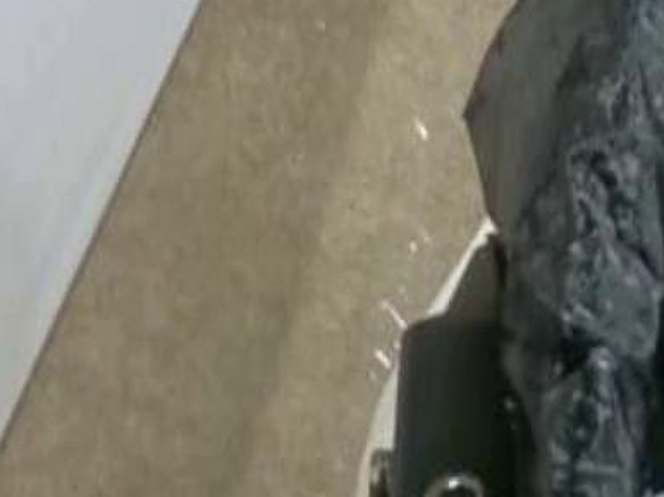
If I'm looking through this camera, how far away is the surface at (295, 226)? 62.0 cm.
Report the depth value at the surface at (227, 212). 62.2 cm.
How far is the surface at (227, 212) to the surface at (295, 226)? 4.8 cm.
What's the distance from my viewpoint to the surface at (252, 260)? 60.6 cm.
Taking 110 cm as the threshold, is the surface at (166, 267) beyond it from the camera? No.
